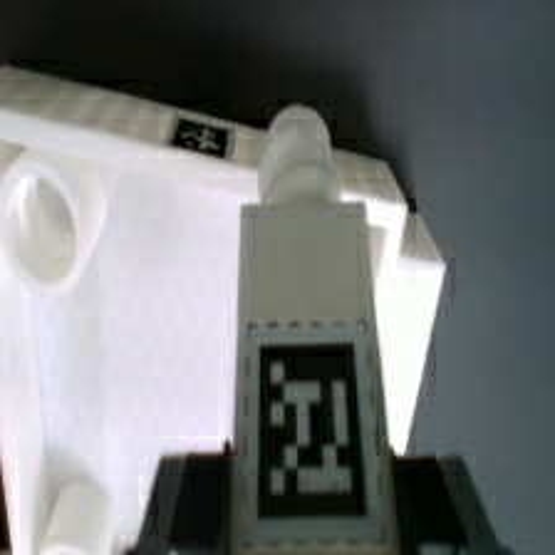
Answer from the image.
1. Is the spot at column 38, row 63 nearer the camera than the spot at column 122, row 442, or is it the reverse?
spot at column 38, row 63
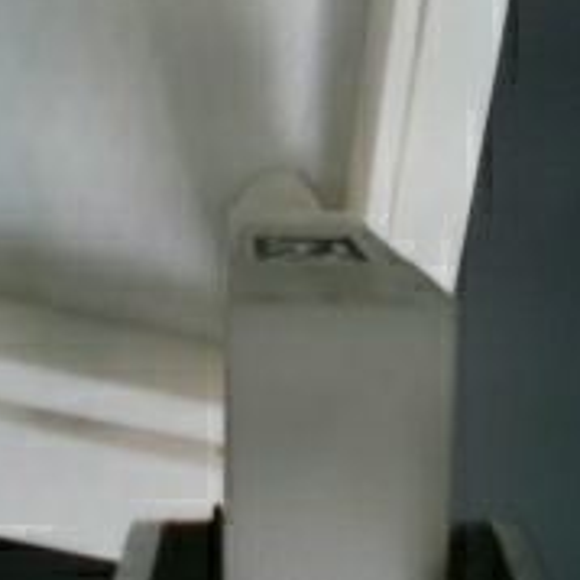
2. Is the spot at column 59, row 481 nearer the camera than the spot at column 494, row 380, or is it the reverse?
spot at column 59, row 481
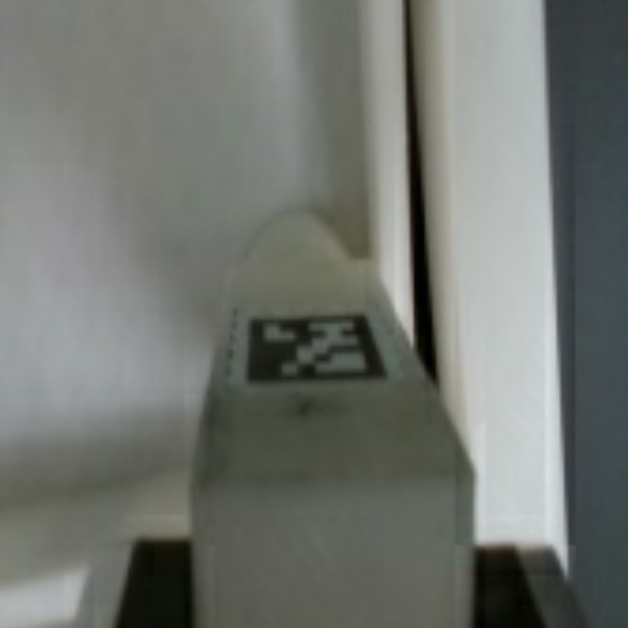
3. Is the spot at column 419, row 550 nearer the camera than the spot at column 532, row 340, or is it the reverse?
spot at column 419, row 550
